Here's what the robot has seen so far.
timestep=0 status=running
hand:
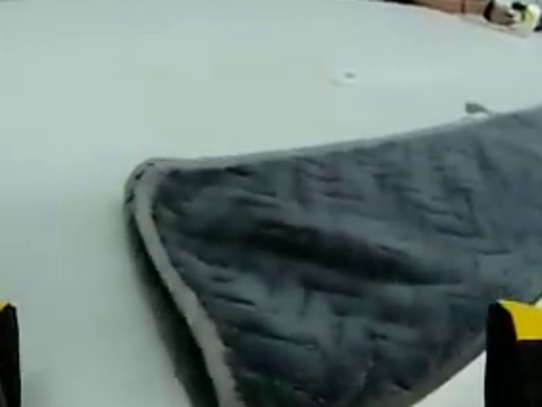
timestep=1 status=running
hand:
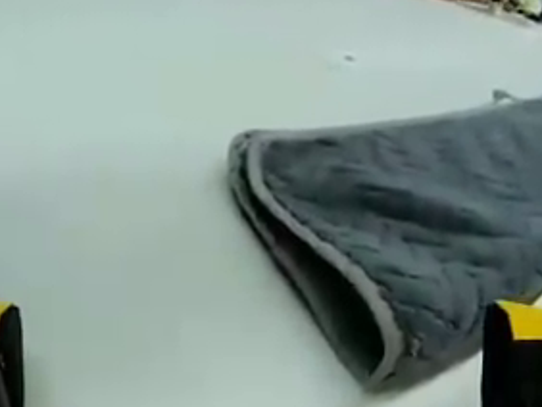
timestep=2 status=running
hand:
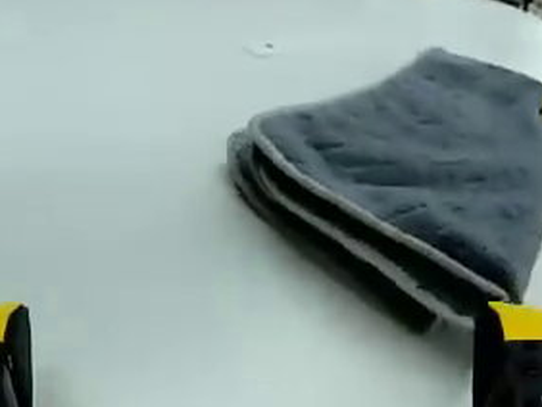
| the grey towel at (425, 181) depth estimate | 24 centimetres |
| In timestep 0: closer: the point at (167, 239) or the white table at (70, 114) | The point at (167, 239) |
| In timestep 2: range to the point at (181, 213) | 22 centimetres |
